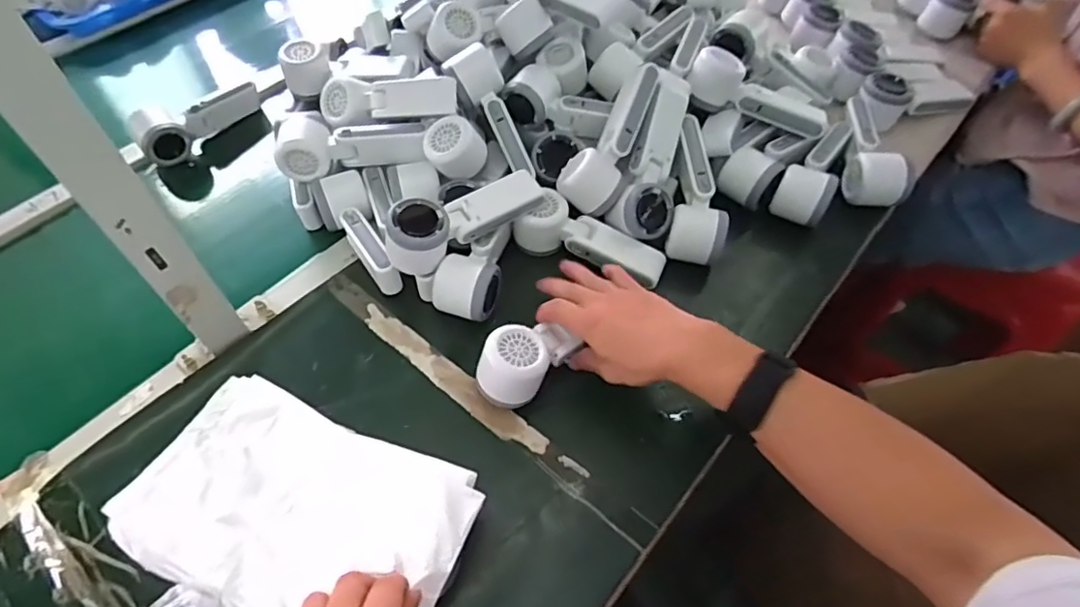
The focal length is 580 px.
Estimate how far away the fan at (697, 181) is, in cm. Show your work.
Endpoints: (696, 118), (678, 261)
Physical size: about 15.6 cm
Size in the image = sqrt((696 - 678)^2 + (261 - 118)^2) = 144 px
Depth = focal length * physical size / size in the image = 580 * 15.6 / 144 = 62.8 cm
